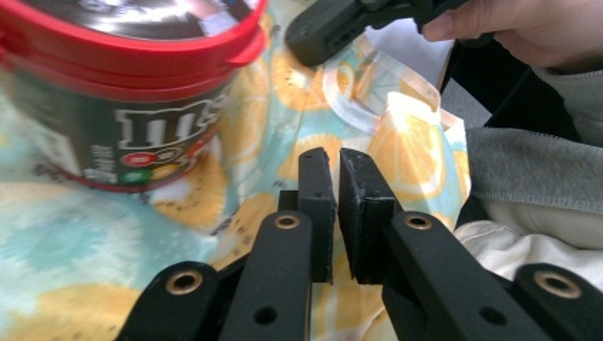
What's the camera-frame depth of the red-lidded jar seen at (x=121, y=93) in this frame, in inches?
2.5 in.

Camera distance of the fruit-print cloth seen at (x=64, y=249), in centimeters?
8.5 cm.

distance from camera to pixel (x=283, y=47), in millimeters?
161 mm.

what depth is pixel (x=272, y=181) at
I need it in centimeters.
13.2 cm.

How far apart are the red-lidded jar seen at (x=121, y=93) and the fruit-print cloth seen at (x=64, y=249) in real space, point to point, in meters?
0.053 m.

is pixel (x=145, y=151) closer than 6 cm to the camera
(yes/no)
No.

